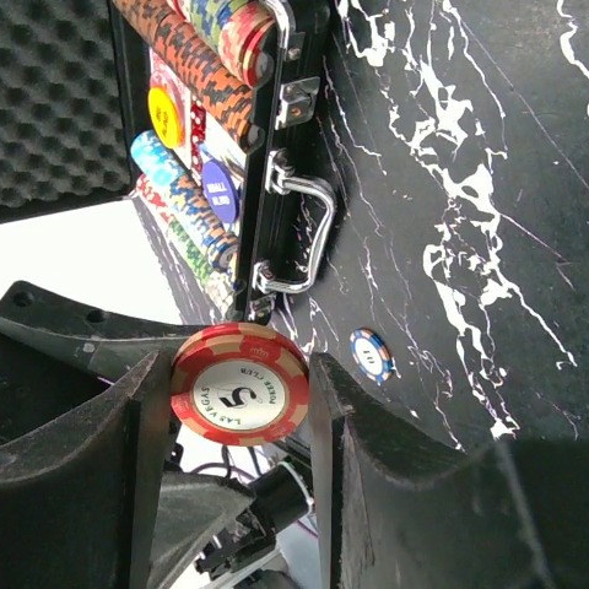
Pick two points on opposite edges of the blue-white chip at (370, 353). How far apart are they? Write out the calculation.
Real span ~ 3.9 cm
Edges: (355, 330), (387, 378)
Span in pixels = sqrt((387 - 355)**2 + (378 - 330)**2) = 58 px
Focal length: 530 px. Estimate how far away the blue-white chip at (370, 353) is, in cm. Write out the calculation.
Depth = focal length * real span / span in pixels = 530 * 3.9 / 58 = 35.6 cm
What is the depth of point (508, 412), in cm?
27.8
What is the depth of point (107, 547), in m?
0.064
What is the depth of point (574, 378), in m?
0.232
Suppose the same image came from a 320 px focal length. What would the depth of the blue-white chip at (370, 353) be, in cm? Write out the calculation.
Depth = focal length * real span / span in pixels = 320 * 3.9 / 58 = 21.5 cm
